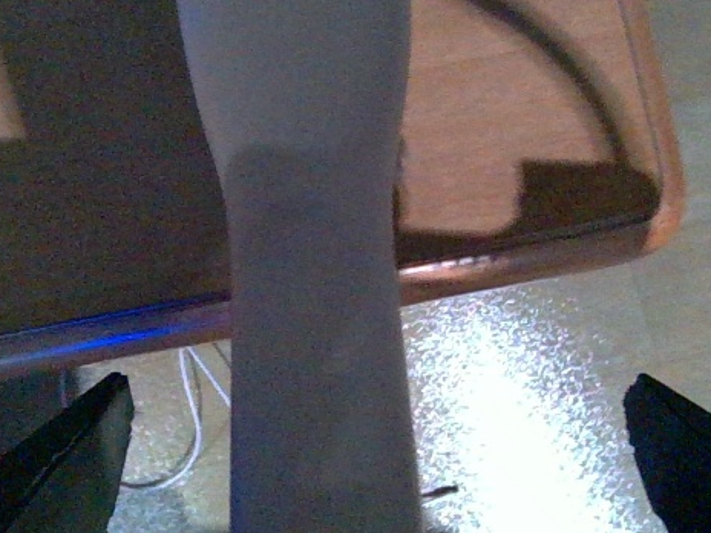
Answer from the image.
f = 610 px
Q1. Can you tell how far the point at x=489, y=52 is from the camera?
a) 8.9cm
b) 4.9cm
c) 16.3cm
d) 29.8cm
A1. c) 16.3cm

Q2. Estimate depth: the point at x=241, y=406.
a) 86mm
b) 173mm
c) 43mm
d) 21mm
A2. a) 86mm

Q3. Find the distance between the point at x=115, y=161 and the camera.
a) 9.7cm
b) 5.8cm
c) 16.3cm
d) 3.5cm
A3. c) 16.3cm

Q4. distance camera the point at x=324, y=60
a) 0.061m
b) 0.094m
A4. b) 0.094m

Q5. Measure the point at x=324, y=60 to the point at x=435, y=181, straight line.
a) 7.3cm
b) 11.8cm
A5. a) 7.3cm

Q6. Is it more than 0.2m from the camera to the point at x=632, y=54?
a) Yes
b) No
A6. b) No

